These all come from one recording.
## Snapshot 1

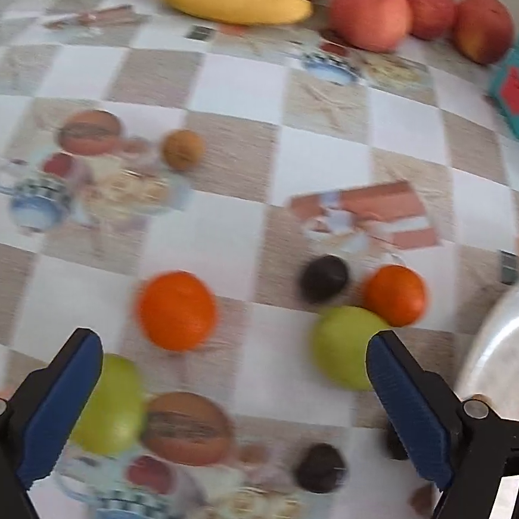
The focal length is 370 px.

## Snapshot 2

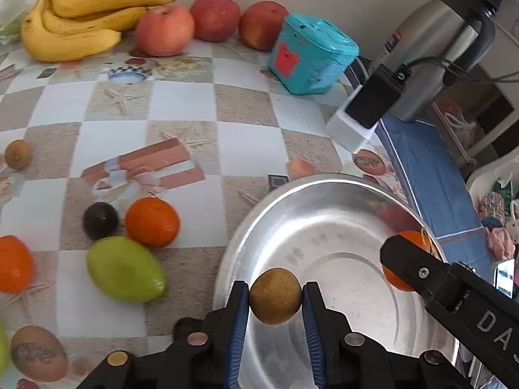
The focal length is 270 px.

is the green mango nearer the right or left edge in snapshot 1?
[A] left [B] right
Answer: [B]
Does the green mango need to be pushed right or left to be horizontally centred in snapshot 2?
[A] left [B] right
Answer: [B]
